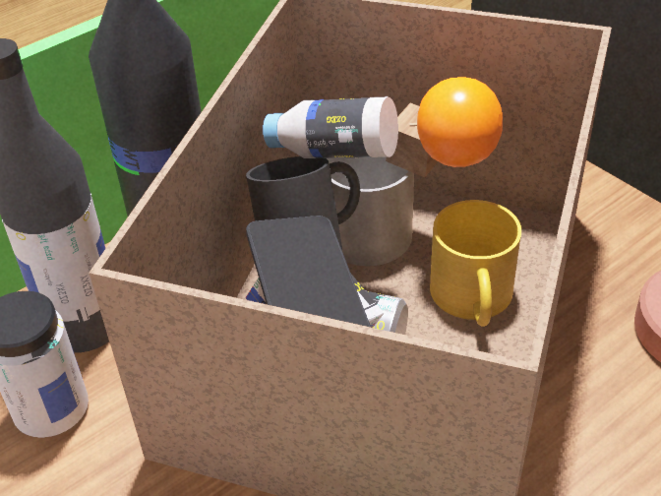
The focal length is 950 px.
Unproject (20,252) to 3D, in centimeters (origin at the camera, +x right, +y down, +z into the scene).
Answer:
(-26.2, 0.4, 79.8)

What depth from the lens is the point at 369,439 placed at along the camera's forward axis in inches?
26.30

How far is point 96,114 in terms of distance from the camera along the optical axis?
106.8 cm

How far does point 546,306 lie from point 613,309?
1.044ft

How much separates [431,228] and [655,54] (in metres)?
0.305

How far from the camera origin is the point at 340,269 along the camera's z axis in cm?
75.0

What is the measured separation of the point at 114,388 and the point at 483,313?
0.333 meters

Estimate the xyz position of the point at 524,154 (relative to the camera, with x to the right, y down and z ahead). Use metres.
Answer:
(0.193, -0.093, 0.950)

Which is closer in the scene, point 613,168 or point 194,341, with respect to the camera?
point 194,341

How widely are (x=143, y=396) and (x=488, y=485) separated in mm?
265

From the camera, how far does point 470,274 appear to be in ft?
2.778

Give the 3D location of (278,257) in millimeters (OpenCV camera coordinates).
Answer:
(-41, 7, 751)

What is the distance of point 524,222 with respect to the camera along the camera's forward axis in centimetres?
98.0

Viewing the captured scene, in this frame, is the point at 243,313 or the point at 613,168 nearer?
the point at 243,313

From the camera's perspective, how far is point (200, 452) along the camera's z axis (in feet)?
2.476

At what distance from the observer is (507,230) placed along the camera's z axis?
2.914 ft

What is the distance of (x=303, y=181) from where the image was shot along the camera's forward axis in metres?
0.793

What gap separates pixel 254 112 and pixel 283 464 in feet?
1.060

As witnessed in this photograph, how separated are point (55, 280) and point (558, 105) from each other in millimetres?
486

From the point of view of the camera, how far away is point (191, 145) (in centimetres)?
74.7
